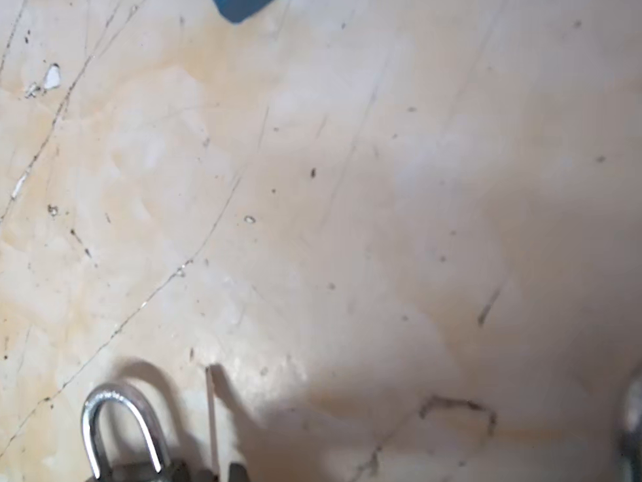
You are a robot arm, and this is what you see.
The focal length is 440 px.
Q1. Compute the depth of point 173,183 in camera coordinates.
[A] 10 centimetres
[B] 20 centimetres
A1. [A] 10 centimetres

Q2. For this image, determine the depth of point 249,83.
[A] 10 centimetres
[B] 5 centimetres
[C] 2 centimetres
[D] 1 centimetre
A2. [A] 10 centimetres

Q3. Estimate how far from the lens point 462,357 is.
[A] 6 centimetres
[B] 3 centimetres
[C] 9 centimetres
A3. [C] 9 centimetres

